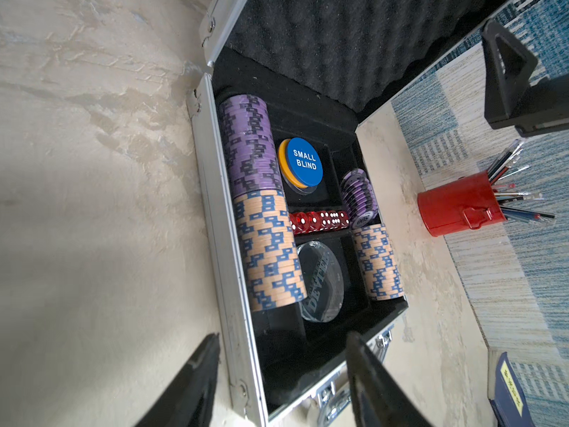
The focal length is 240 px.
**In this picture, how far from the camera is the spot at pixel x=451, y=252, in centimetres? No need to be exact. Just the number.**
56

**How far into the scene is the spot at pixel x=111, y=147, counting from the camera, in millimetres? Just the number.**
141

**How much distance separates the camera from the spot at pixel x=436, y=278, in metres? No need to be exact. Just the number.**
0.43

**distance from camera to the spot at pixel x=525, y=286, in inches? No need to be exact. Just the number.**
19

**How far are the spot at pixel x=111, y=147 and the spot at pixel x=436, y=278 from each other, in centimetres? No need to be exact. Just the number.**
50

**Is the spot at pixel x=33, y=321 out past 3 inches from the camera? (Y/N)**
Y

